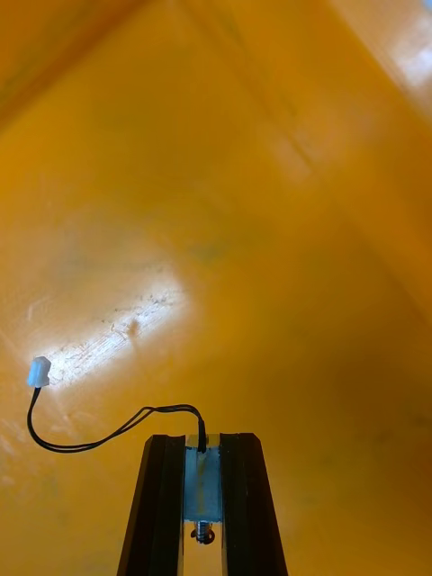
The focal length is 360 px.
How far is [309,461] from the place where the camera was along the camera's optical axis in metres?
0.149

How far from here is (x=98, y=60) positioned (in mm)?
149

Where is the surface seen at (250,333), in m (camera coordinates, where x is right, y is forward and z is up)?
(0.018, 0.148, -0.023)

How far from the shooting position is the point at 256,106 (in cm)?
14.4

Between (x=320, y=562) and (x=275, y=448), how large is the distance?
0.175 ft

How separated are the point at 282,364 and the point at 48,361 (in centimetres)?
10.3

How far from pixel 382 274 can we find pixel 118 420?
128mm

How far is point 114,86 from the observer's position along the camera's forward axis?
0.149m

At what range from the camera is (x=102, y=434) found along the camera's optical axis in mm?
156

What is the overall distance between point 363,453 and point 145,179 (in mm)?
147

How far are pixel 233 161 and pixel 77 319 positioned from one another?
0.095 metres

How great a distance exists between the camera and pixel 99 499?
0.157 metres

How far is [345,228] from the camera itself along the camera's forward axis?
0.469 ft

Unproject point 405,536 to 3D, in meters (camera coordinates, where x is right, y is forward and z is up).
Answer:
(0.083, 0.147, -0.108)

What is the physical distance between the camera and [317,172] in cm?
14.3

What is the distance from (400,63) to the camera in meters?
0.139

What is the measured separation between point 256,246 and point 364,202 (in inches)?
1.83

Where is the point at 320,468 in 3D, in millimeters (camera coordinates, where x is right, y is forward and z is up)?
(48, 149, -80)
